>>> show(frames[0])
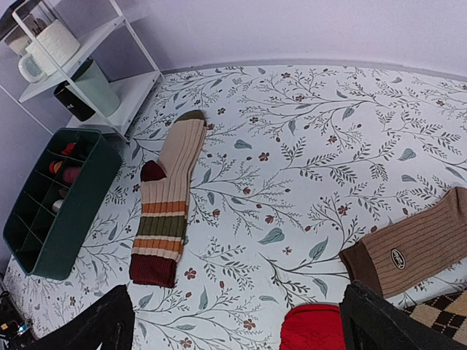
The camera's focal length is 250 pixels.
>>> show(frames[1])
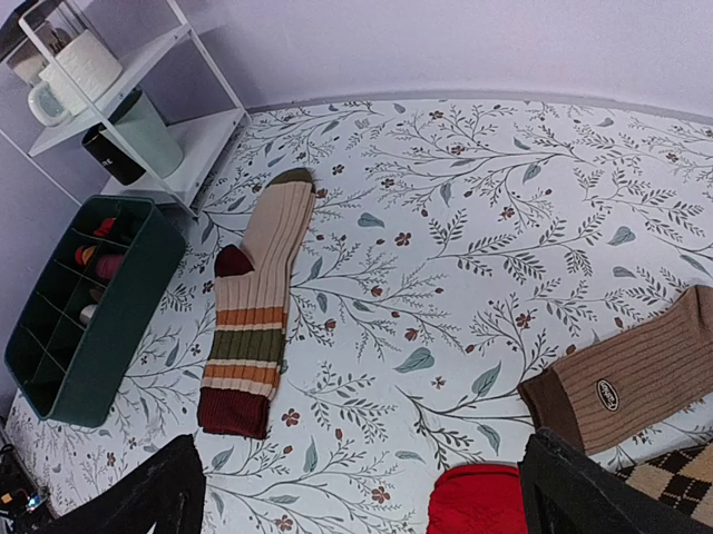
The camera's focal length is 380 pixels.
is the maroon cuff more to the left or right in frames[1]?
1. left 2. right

1

